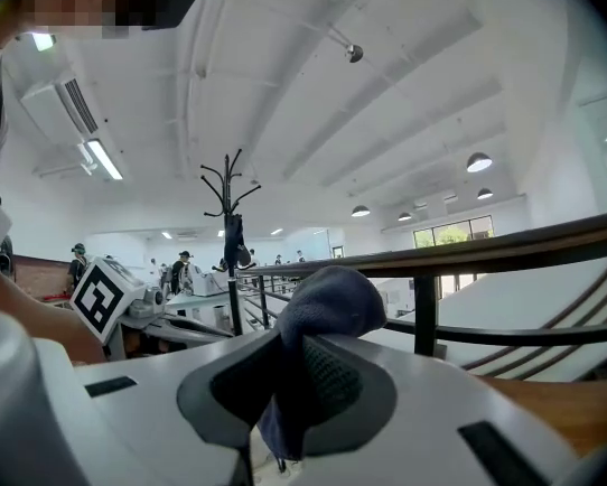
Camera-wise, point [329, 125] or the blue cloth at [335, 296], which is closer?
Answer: The blue cloth at [335, 296]
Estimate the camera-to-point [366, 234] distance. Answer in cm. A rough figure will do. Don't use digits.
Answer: Six hundred sixty-nine centimetres
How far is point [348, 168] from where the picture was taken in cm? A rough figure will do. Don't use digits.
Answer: Five hundred thirty-one centimetres
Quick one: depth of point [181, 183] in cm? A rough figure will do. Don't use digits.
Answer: Four hundred sixteen centimetres
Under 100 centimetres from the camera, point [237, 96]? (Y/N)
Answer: N
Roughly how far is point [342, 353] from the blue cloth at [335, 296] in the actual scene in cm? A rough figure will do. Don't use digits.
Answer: Four centimetres
